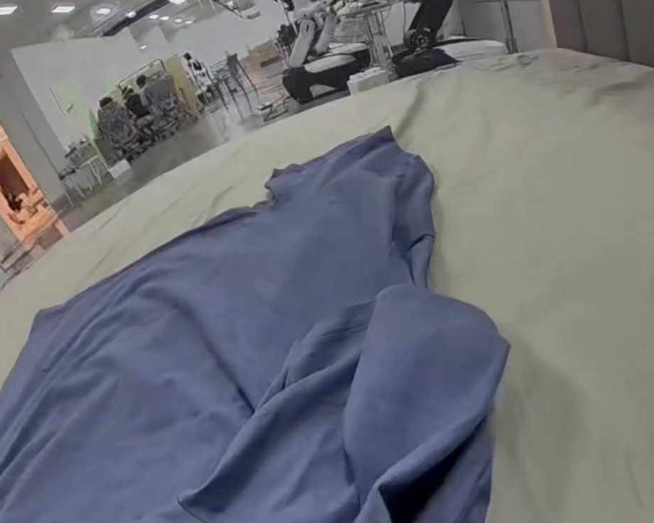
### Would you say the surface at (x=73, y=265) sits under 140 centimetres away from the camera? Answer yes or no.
yes

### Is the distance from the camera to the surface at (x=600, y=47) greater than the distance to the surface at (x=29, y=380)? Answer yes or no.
yes

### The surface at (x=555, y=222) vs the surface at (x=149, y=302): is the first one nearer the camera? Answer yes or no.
yes

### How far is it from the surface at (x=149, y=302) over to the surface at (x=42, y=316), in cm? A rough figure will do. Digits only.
33

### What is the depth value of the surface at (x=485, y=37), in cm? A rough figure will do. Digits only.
335

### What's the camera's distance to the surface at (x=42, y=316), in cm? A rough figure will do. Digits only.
57

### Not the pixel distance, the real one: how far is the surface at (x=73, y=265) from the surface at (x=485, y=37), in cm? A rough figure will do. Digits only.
389

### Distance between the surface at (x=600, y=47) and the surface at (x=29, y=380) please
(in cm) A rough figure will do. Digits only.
125

